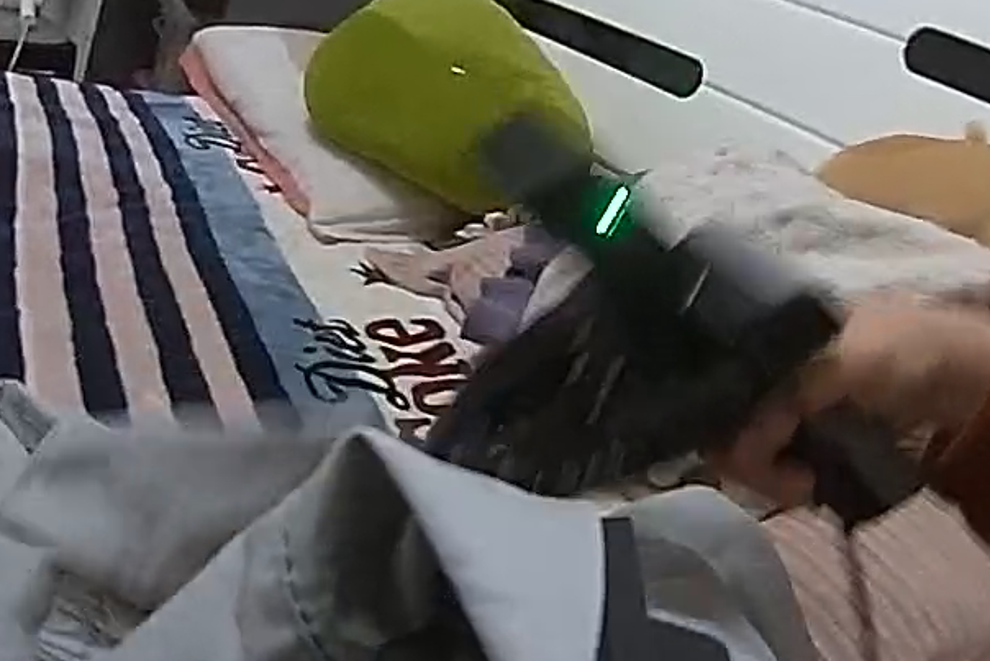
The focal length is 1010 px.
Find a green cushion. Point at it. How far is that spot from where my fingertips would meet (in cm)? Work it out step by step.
Where the fingertips would meet: pixel (550, 549), depth ≈ 13.1 cm
Green cushion: pixel (433, 63), depth ≈ 108.6 cm
Forward = object depth - fingertip depth = 108.6 - 13.1 = 95.5 cm
Right of the fingertips ≈ -13.0 cm
Down from the fingertips ≈ -28.2 cm
Total distance = sqrt(forward^2 + right^2 + down^2) = sqrt(95.5^2 + (-13.0)^2 + (-28.2)^2) = 100.4 cm
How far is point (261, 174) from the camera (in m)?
1.201
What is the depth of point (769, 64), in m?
1.206
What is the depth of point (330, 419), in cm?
71.3
